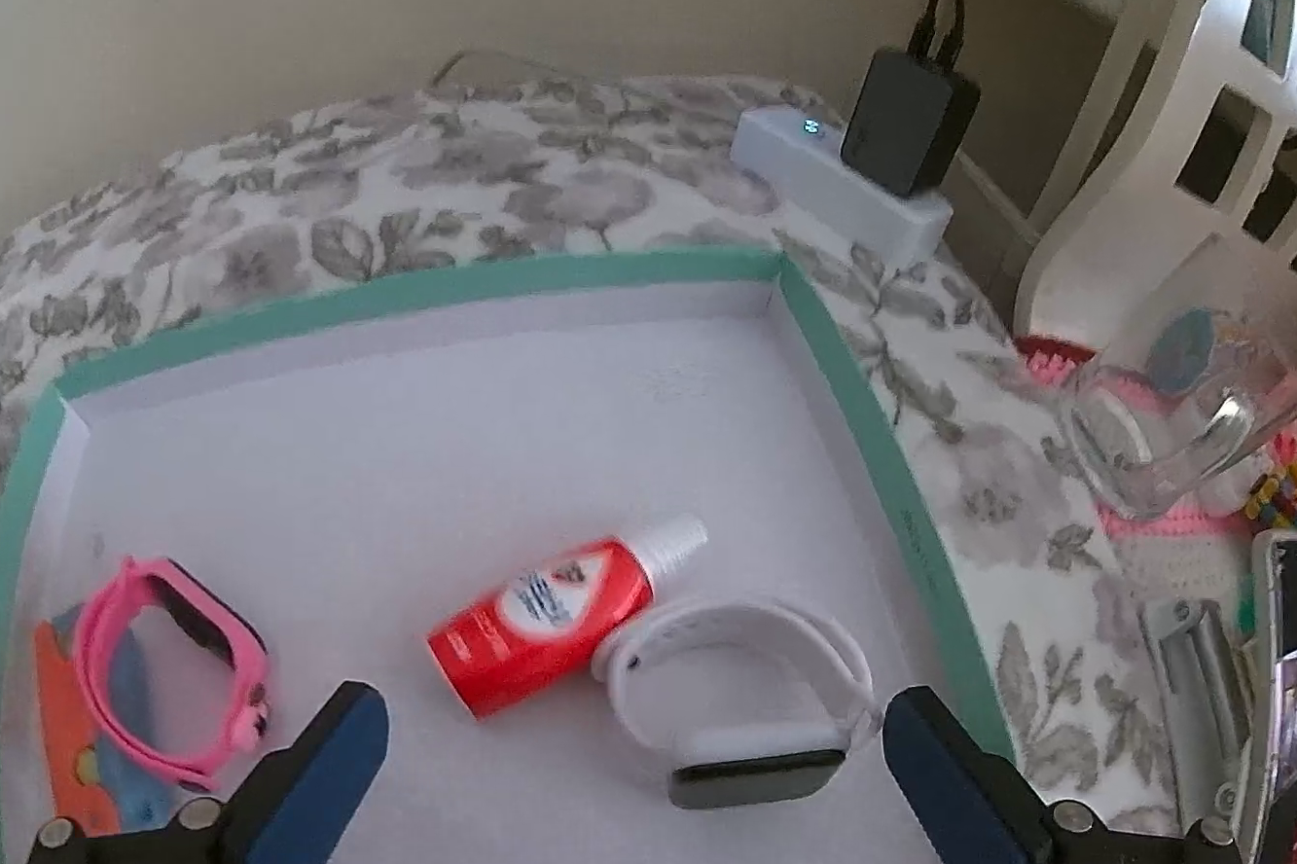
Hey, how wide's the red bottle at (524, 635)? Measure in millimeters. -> 22 millimeters.
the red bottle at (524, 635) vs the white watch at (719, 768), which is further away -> The red bottle.
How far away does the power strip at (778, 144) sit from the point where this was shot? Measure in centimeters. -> 24.6 centimeters.
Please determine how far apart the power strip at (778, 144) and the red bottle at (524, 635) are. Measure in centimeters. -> 25.7 centimeters.
